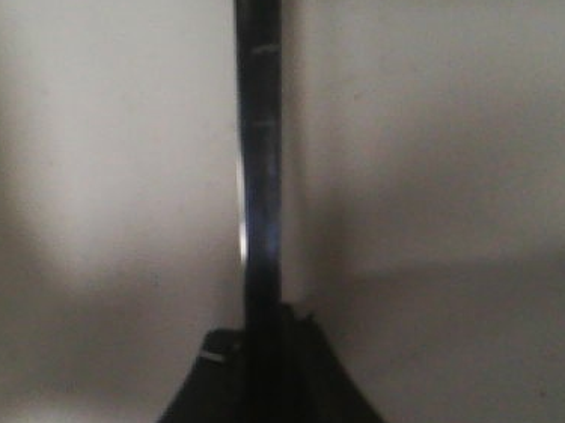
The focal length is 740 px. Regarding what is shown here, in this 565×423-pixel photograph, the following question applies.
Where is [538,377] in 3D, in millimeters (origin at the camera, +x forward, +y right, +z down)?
(127, 42, 27)

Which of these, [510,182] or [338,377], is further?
[510,182]

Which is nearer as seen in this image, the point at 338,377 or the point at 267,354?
the point at 338,377

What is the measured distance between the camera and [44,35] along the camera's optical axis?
11.5 cm

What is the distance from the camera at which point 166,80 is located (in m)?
0.12

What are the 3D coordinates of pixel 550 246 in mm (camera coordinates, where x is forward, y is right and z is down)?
(122, 43, 6)

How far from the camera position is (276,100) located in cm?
11.6

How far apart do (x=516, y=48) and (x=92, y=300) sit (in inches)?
3.12

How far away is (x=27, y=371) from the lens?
0.13 meters

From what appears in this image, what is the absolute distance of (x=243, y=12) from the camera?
11.4cm

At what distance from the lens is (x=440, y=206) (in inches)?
4.78

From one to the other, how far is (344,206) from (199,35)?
1.42 inches

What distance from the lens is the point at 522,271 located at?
0.405 ft

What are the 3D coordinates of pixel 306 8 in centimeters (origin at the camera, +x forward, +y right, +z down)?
(11.5, 0.4, -3.2)

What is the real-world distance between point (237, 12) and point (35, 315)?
0.06m

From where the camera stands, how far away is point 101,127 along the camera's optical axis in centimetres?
11.8

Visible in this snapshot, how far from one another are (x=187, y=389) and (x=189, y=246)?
3.3 centimetres

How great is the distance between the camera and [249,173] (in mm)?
119

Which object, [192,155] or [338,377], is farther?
[192,155]

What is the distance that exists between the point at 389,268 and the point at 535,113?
34mm

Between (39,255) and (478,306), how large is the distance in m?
0.07
